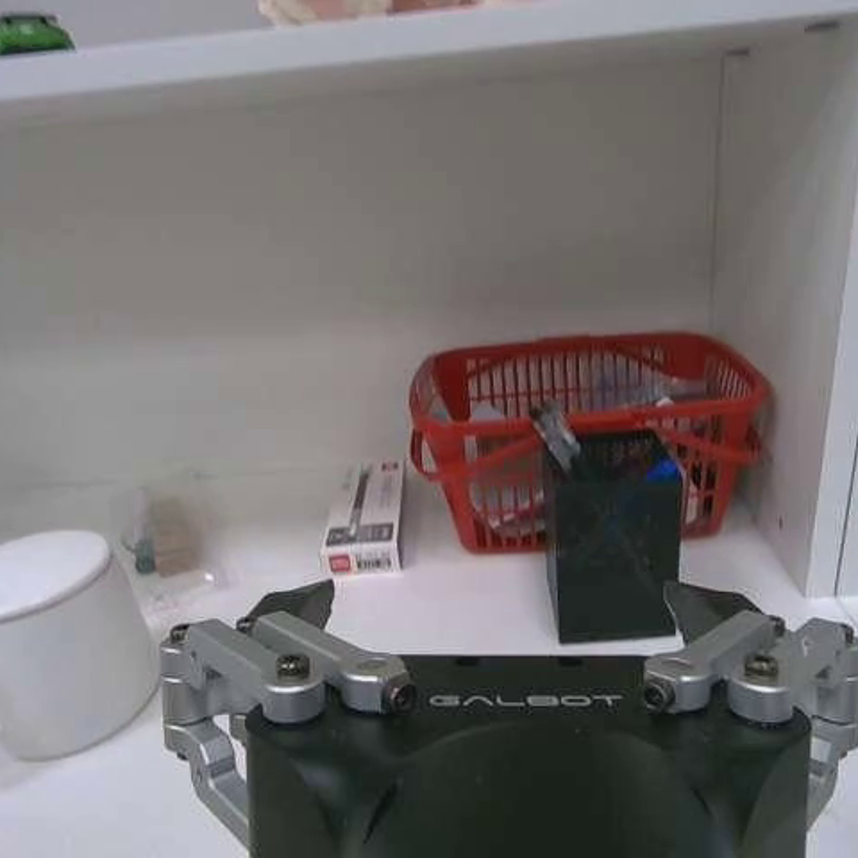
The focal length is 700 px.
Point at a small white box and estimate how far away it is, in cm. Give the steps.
Position in the image: (370, 519)
Edges: (328, 517), (401, 518)
Apparent size = √((401 - 328)² + (518 - 517)²) = 73 px
Real size ≈ 5.9 cm
Distance from the camera = focal length · real size / apparent size = 700 · 5.9 / 73 = 56.6 cm
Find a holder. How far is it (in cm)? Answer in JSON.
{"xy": [614, 533], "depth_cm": 39.2}
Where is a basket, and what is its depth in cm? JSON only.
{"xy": [615, 420], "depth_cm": 44.5}
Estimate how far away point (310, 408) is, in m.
0.659
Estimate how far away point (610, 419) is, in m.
0.445
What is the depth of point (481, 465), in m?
0.462
